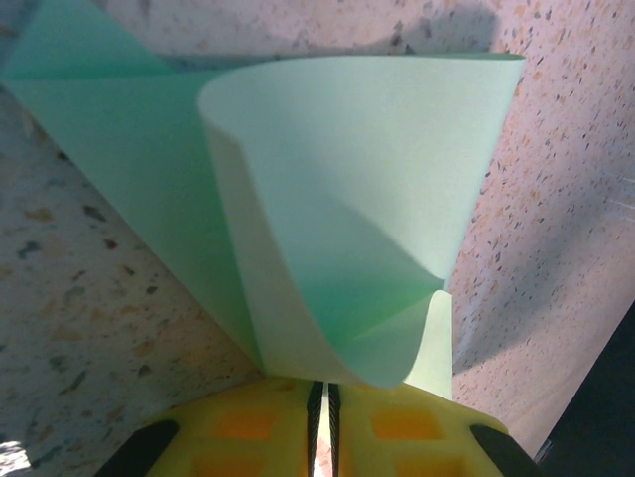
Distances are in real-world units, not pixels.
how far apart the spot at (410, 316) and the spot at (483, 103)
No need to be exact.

0.05 m.

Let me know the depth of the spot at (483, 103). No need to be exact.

0.08 m.

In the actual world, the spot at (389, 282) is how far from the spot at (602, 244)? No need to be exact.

0.21 m.

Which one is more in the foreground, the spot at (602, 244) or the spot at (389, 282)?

The spot at (389, 282).

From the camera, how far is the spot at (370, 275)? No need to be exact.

0.08 m.

